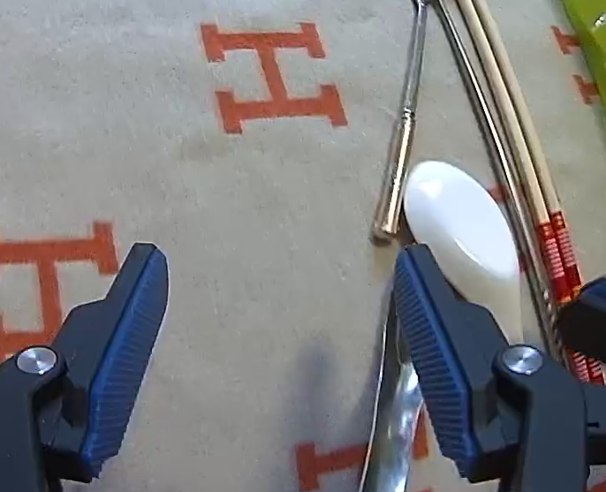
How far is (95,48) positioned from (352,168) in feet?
0.330

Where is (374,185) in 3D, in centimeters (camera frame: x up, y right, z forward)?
(2.1, 2.5, 19.1)

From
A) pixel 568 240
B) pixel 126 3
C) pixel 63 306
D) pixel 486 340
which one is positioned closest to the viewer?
pixel 486 340

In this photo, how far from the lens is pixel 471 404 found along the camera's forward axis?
0.079 meters

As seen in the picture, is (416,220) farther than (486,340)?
Yes

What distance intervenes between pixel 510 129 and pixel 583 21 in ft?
0.288

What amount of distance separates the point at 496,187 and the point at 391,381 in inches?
3.49

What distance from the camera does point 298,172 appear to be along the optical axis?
0.184 meters

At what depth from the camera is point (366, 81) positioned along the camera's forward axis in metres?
0.199

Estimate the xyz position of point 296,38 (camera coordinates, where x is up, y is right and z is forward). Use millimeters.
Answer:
(78, -2, 194)

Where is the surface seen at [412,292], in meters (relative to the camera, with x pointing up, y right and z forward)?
(-0.010, 0.022, 0.107)

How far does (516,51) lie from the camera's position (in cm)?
22.5

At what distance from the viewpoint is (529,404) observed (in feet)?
0.246

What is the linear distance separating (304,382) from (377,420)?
2.6 centimetres

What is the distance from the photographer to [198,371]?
162 mm

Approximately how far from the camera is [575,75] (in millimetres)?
234

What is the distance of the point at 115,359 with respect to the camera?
84mm

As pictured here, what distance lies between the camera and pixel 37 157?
0.160 m

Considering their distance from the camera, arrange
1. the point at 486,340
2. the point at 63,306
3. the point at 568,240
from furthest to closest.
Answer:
the point at 568,240 > the point at 63,306 > the point at 486,340

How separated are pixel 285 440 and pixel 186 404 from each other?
0.032 metres

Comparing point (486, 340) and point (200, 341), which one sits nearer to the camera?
point (486, 340)

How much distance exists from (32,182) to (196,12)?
0.286ft

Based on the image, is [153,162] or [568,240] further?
[568,240]
